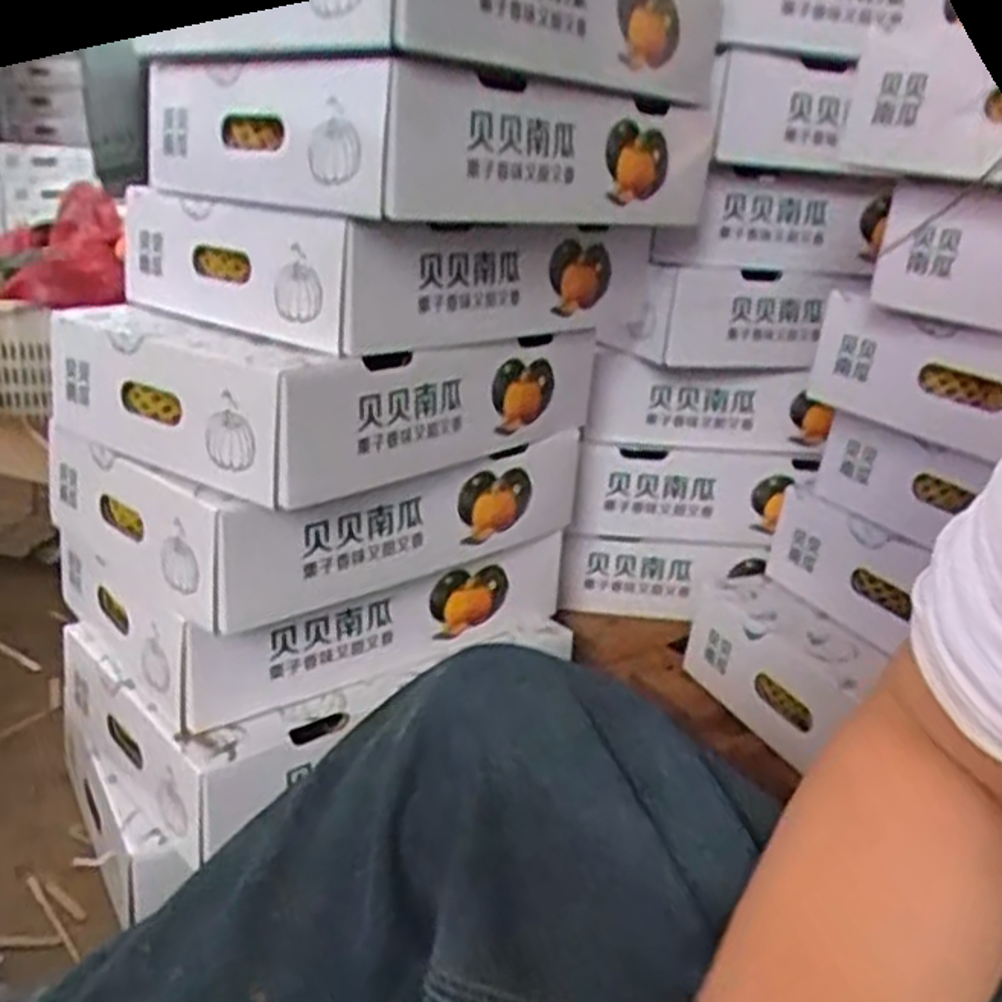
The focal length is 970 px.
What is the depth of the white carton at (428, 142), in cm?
73.8
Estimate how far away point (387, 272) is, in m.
0.74
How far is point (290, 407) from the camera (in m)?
0.73
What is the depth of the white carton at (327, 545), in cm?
79.8
